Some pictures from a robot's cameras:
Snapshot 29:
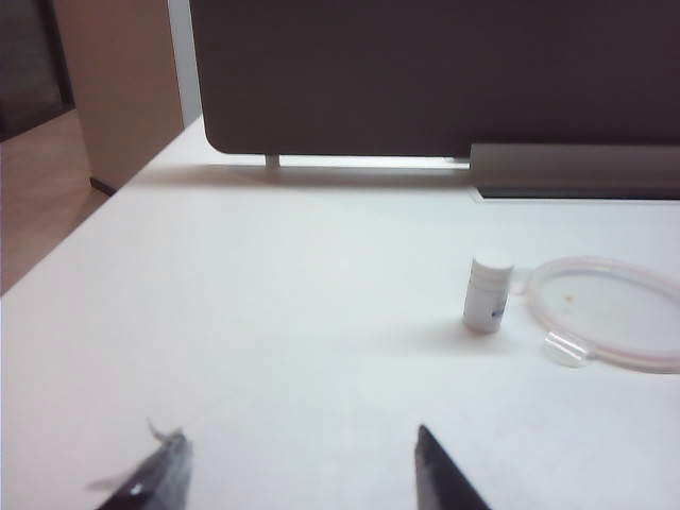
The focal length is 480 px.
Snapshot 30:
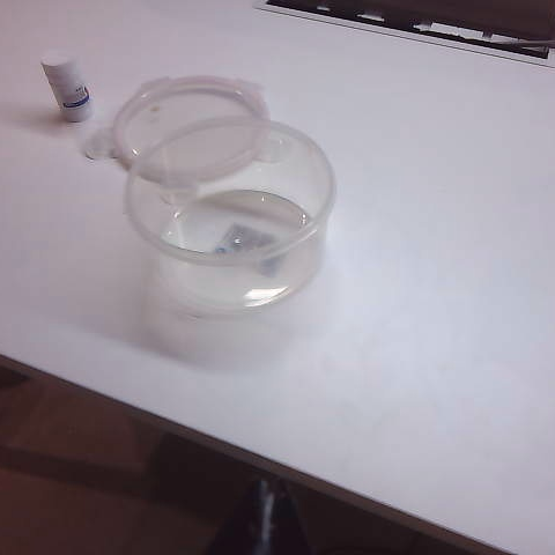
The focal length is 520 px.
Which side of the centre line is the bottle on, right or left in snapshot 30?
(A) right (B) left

B

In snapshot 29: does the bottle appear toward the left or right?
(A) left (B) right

B

